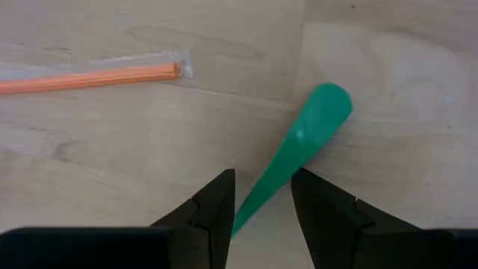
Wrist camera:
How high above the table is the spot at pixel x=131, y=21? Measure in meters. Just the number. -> 0.000
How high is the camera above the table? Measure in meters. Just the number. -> 0.105
